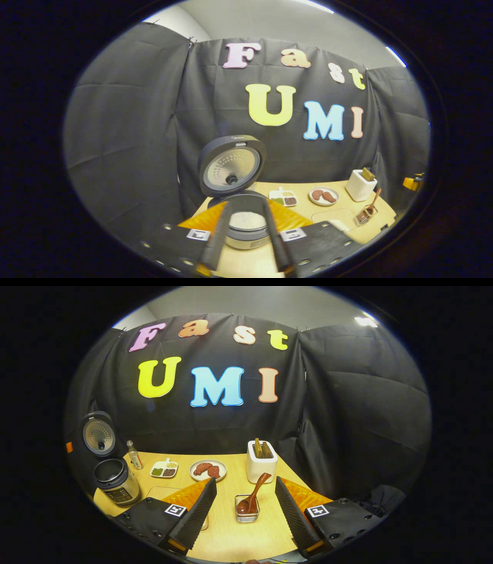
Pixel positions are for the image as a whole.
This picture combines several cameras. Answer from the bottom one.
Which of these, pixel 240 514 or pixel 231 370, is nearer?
pixel 240 514

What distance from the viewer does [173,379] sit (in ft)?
2.283

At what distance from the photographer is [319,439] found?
0.932 meters

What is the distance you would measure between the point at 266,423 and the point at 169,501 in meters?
0.979

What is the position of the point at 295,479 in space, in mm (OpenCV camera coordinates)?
(262, 307, 578)

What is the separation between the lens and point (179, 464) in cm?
66.1

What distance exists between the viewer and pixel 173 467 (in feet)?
1.926

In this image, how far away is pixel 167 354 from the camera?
24.58 inches

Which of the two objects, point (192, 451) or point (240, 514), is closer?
point (240, 514)

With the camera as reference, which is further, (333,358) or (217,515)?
(333,358)

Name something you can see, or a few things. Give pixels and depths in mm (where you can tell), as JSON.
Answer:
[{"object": "wooden spoon", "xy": [252, 496], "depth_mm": 353}, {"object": "wooden table", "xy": [231, 537]}, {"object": "white toaster", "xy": [262, 461], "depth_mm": 512}, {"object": "small bottle", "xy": [132, 454]}, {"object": "wire chopstick holder", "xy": [247, 516]}, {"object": "cooker", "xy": [116, 482]}]

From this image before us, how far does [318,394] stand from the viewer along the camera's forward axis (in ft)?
2.998

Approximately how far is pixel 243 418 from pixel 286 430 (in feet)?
1.377

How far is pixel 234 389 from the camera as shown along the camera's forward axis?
0.861 metres

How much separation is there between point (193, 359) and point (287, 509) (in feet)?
3.267

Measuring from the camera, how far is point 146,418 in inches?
27.34

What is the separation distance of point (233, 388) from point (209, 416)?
0.289 metres

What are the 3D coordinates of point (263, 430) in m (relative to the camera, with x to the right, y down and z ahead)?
(0.138, 0.025, 1.024)
